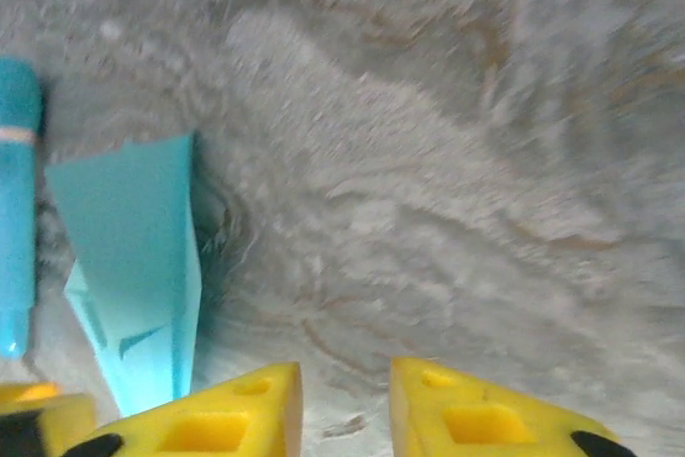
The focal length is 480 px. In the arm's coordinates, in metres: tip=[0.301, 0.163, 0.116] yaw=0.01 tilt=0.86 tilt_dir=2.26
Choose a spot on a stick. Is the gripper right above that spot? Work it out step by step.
Stick: at (6, 213)
Going straight down, the gripper lands at: (509, 338)
Error right in the image: about -0.363 m
Error up in the image: about 0.081 m
Image right, in the arm's axes = (cos(yaw), sin(yaw)) = (cos(0.01), sin(0.01)) = (1.000, 0.010)
Image up, in the arm's axes = (-sin(yaw), cos(yaw)) = (-0.010, 1.000)
Move = error right * image right + error up * image up = -0.363 * (1.000, 0.010) + 0.081 * (-0.010, 1.000) = (-0.364, 0.077) m
Goal = tip + move = (0.301, 0.163) + (-0.364, 0.077) = (-0.063, 0.240) m
Length of the move = sqrt((-0.364)^2 + 0.077^2) = 0.372 m
Lined up (within 0.02 m)? 0.372 >= 0.02, so no
